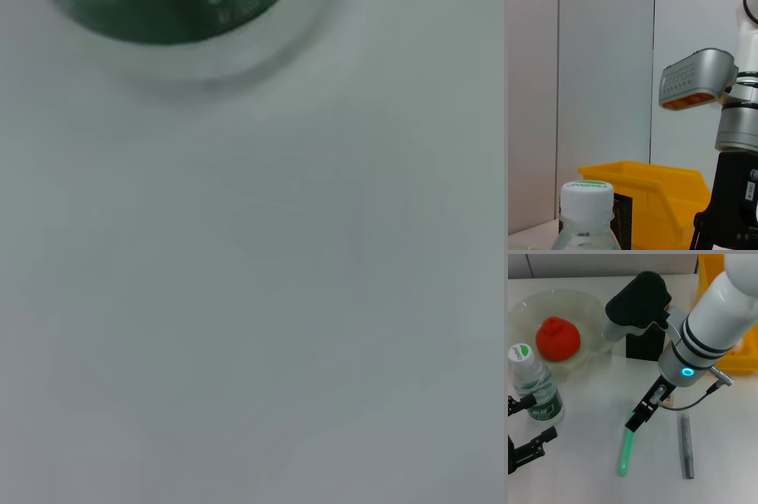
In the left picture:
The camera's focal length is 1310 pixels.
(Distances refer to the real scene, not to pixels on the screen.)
> how far apart pixel <309, 62> and pixel <461, 85>
approx. 0.030 metres
> If I'm looking through this camera, how far away is pixel <324, 444>?
approx. 0.239 metres
> Can you tell how far pixel <283, 305> is from the camera?
approx. 0.247 metres
> distance camera pixel <309, 62>
approx. 0.258 metres
> depth from camera for pixel <401, 437>
approx. 0.237 metres
